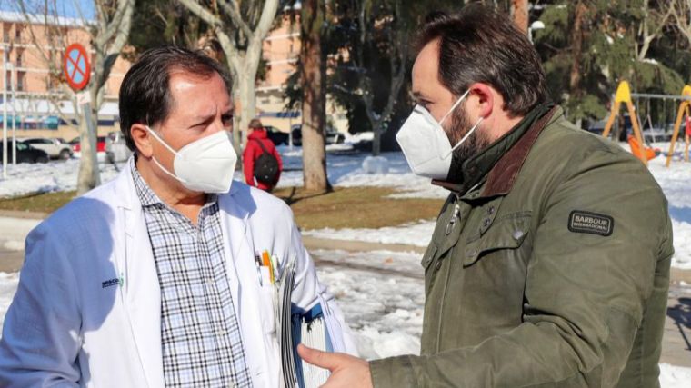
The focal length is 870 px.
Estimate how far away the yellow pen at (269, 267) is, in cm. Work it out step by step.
Edge pixels: (263, 250), (273, 283)
Real size across the line of sight ≈ 11.0 cm
Size in pixels = sqrt((273 - 263)^2 + (283 - 250)^2) = 34 px
Distance = focal length * real size / size in pixels = 870 * 11.0 / 34 = 281.5 cm
